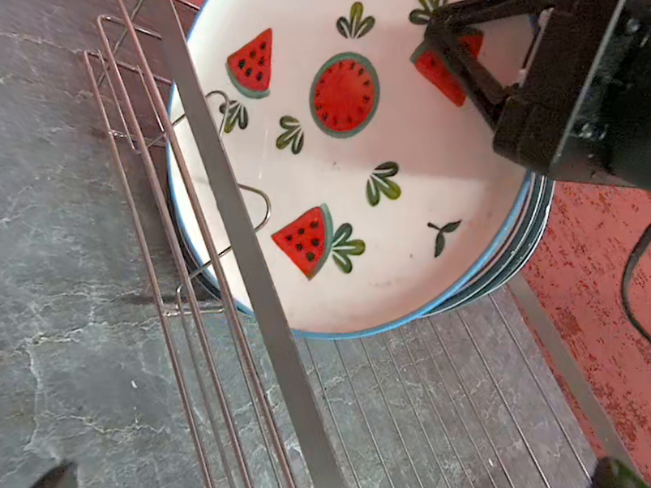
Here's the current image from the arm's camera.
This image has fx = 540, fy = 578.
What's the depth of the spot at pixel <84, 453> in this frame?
24.7 centimeters
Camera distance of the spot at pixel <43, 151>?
30.8 centimeters
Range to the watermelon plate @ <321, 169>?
28.2 centimeters
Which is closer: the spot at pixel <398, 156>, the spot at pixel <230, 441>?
the spot at pixel <398, 156>
